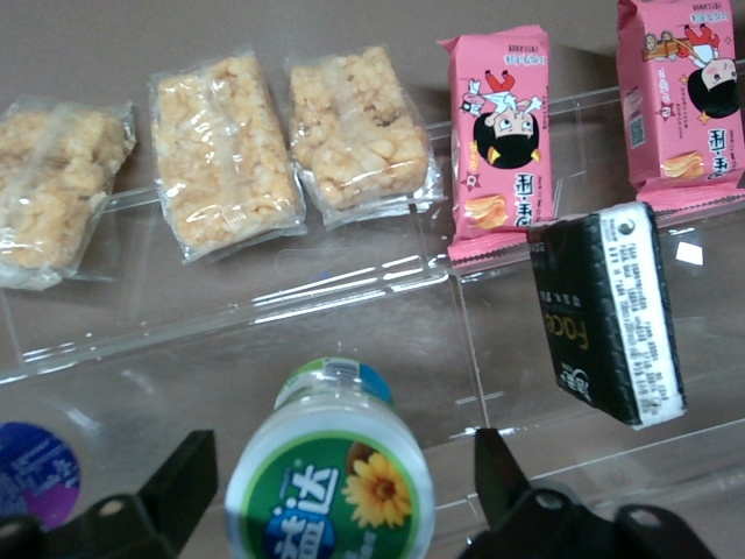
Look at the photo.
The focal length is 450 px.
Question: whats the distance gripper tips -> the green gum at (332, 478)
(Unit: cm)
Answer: 4.1 centimeters

